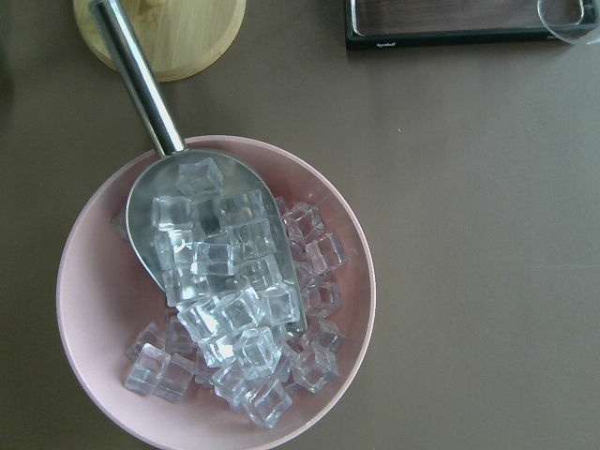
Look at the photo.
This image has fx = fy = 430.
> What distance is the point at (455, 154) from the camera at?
Roughly 36.9 cm from the viewpoint.
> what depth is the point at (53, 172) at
Maybe 37.2 cm.
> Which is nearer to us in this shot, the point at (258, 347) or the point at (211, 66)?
The point at (258, 347) sits closer.
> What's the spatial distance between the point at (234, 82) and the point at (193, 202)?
It's about 14.5 cm.
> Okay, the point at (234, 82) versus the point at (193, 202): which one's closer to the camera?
Should be the point at (193, 202).
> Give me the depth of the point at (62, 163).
37.2 cm, roughly.
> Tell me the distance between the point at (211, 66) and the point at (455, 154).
Roughly 22.4 cm.
